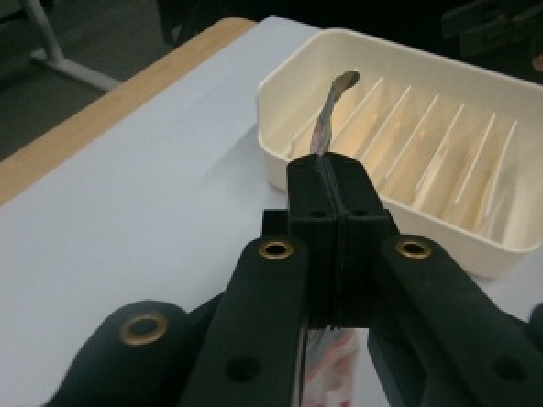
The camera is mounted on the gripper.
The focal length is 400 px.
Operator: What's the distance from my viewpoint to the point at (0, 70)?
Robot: Around 1666 millimeters
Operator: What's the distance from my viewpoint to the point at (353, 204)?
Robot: Around 90 millimeters
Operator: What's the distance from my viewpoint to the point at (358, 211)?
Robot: Around 88 millimeters
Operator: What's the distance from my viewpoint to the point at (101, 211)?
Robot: Around 347 millimeters
